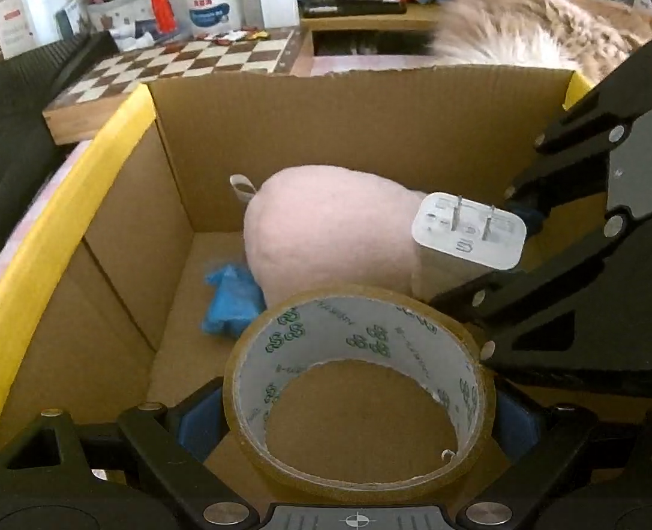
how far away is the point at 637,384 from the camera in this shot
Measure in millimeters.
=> 76
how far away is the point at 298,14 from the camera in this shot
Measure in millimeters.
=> 472
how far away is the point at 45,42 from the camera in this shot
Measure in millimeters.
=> 559
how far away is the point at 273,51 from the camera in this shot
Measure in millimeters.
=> 405
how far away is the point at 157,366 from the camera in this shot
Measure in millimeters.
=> 233
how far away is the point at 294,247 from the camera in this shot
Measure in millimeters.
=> 199
